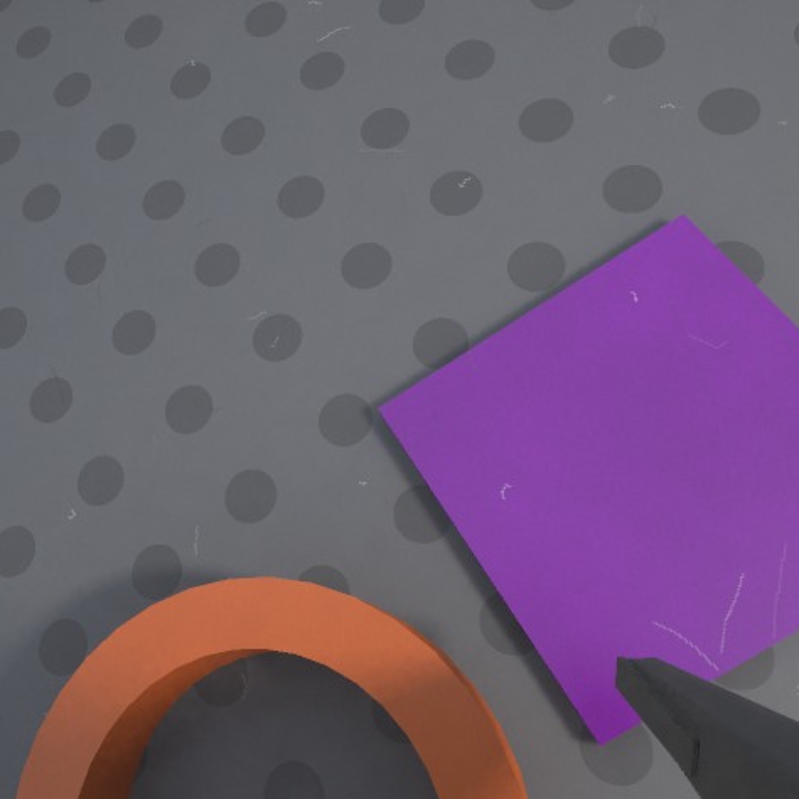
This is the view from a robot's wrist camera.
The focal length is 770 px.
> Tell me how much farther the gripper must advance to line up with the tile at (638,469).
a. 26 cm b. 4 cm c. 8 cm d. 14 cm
b
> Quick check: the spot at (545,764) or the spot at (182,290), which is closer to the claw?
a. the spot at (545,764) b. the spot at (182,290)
a
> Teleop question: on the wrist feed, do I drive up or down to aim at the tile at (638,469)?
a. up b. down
a
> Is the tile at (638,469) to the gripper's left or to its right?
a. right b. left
a
